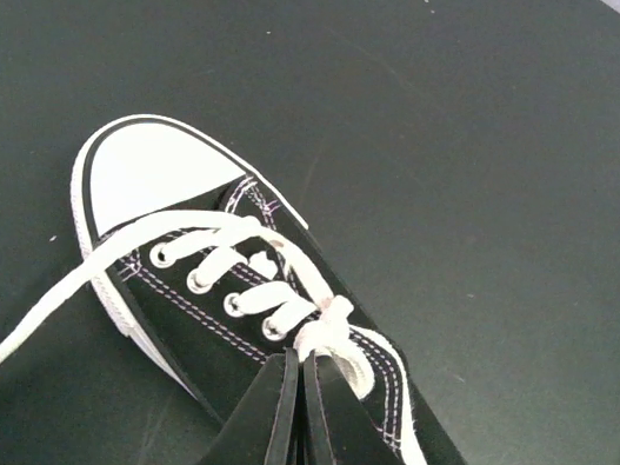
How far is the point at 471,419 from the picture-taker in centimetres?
21.8

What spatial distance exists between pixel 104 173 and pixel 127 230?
30 millimetres

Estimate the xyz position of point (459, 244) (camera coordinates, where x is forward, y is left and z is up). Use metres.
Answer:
(0.269, -0.086, -0.007)

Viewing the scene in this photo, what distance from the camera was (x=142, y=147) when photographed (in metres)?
0.19

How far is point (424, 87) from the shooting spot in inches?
13.03

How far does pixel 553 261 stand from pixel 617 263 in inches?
2.05

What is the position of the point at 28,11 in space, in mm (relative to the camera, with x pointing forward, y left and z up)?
(260, 165, 129)

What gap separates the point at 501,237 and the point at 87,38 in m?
0.27

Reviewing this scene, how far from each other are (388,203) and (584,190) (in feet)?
0.52

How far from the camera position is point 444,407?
21.7 centimetres

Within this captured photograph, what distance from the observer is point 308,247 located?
0.21 m

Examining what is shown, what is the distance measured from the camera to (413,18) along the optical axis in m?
0.37

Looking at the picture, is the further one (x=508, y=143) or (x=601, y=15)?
(x=601, y=15)

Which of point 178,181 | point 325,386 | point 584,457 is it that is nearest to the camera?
point 325,386

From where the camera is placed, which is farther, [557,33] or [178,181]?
[557,33]

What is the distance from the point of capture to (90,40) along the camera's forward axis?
10.32 inches

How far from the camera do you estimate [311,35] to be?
0.32 metres

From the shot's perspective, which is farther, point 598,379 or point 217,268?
point 598,379

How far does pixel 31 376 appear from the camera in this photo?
0.17m

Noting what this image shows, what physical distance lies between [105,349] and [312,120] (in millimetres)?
173

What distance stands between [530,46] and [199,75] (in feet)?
0.98

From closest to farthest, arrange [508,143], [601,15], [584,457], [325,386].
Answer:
[325,386] < [584,457] < [508,143] < [601,15]

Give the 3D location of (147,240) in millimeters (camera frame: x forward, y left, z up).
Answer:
(171, 61, -3)
